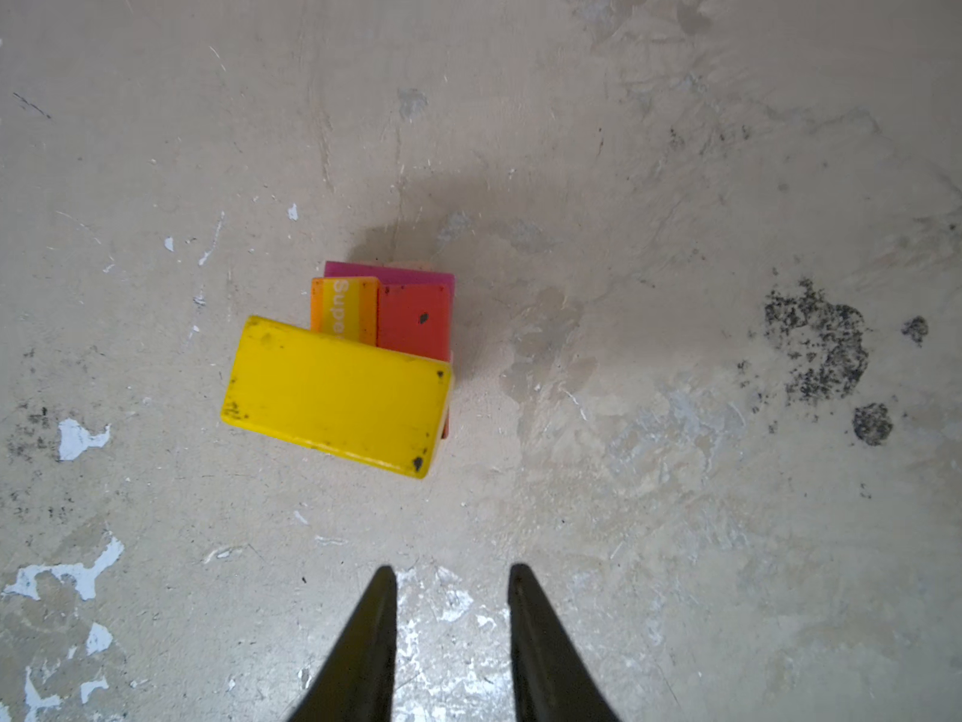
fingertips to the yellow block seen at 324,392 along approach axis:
1.2 in.
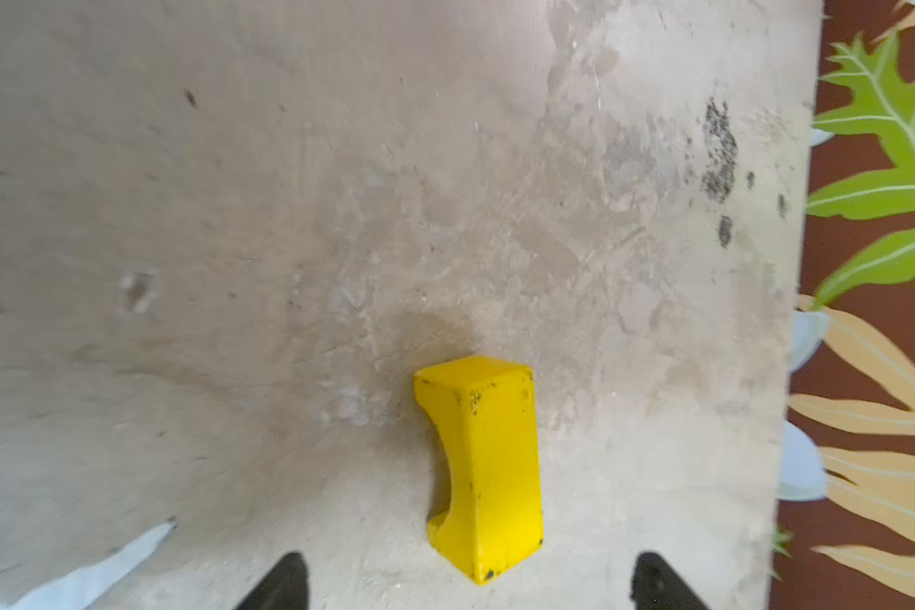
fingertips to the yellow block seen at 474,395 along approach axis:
1.9 in.
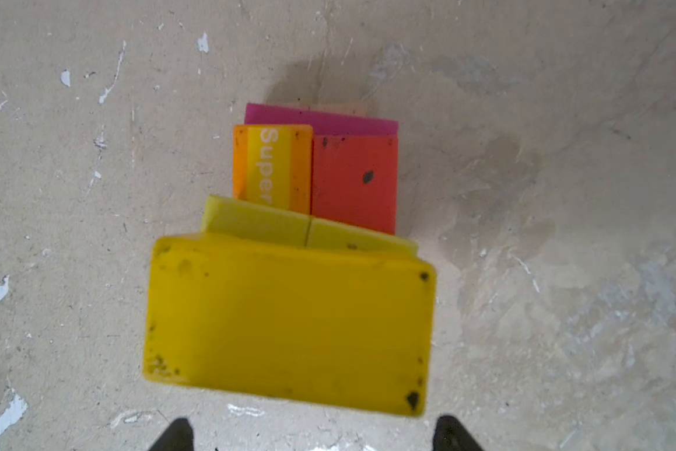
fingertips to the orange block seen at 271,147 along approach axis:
2.8 in.
